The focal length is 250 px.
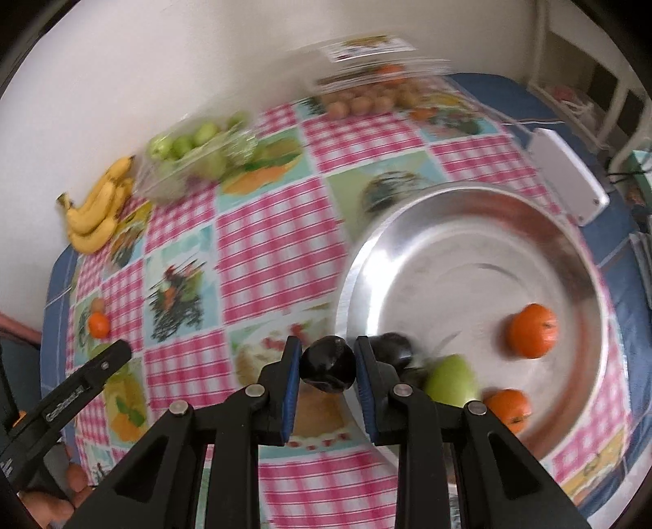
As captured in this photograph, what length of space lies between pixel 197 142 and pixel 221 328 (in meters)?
0.26

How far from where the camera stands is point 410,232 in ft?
0.60

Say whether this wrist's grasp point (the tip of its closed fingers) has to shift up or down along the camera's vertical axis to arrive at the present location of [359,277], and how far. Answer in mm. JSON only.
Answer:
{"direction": "up", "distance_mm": 38}

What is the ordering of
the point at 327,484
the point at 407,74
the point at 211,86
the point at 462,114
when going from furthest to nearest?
the point at 211,86 → the point at 462,114 → the point at 407,74 → the point at 327,484

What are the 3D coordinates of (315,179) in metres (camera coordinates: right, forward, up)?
(-0.009, 0.239, 0.102)

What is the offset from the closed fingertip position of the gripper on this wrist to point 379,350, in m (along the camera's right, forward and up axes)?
(0.035, 0.026, -0.010)

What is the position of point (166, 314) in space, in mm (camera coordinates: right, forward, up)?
(-170, 227, -38)

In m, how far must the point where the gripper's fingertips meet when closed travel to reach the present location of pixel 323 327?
0.06

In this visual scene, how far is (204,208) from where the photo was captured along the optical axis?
0.860 feet

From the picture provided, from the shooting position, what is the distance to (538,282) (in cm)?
15.7

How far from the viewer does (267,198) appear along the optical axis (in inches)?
9.63

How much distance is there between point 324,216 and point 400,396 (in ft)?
0.59

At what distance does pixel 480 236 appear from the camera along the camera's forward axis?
0.594 feet

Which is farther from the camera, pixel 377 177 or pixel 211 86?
pixel 211 86

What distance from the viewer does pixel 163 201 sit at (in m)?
0.27

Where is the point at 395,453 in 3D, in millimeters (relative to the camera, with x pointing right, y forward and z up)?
(43, 120, -106)

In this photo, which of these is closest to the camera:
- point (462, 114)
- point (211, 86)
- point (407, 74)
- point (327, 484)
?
point (327, 484)

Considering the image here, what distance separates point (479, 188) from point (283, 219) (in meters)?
0.18

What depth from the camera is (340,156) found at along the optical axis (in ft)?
0.80

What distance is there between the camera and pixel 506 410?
0.11 m

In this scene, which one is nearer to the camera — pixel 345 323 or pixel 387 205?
pixel 345 323

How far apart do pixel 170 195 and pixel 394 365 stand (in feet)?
1.01

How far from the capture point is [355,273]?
0.17 meters

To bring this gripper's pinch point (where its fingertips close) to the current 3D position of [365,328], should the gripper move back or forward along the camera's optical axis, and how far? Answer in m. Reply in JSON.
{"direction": "forward", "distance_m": 0.042}

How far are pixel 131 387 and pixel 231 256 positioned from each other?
0.20 meters

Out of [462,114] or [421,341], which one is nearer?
[421,341]
